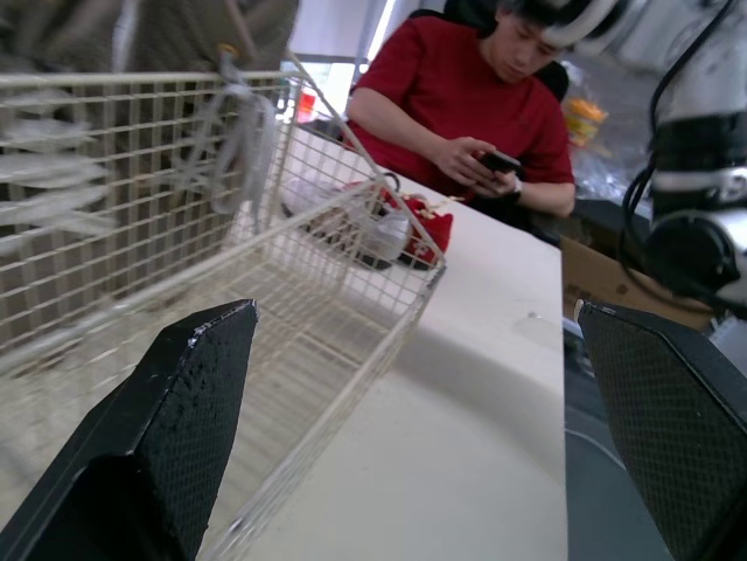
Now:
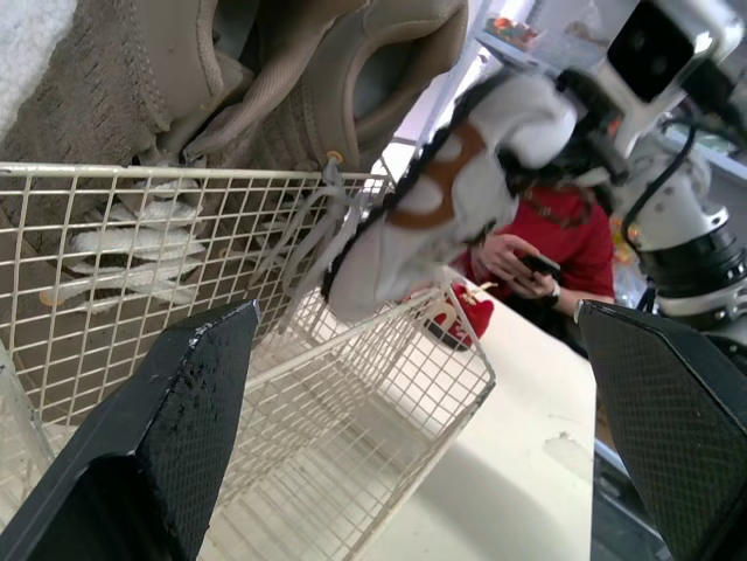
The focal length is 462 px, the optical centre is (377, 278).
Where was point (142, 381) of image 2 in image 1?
on the gripper
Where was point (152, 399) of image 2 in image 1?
on the gripper
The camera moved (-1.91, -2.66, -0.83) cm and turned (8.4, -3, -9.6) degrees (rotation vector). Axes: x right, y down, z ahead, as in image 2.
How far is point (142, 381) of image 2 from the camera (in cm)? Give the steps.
In image 1: it moves with the camera, so can't triangulate
Estimated depth ≈ 6.3 cm
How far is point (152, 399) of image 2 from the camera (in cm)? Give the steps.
In image 1: it moves with the camera, so can't triangulate
Estimated depth ≈ 6.0 cm
